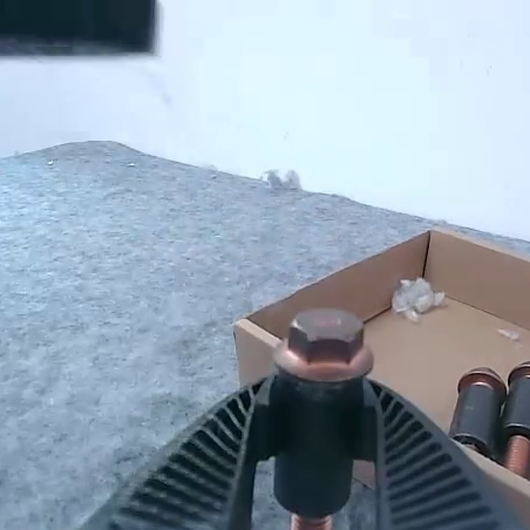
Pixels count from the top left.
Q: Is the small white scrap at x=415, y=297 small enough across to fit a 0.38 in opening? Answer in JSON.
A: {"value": false}
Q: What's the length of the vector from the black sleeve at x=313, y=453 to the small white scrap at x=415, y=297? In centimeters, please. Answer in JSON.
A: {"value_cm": 21.0}
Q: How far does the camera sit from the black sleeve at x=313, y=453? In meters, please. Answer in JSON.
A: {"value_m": 0.116}
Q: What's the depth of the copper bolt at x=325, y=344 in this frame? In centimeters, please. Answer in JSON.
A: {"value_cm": 11.1}
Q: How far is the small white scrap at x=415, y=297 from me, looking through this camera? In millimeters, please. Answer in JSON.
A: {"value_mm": 317}
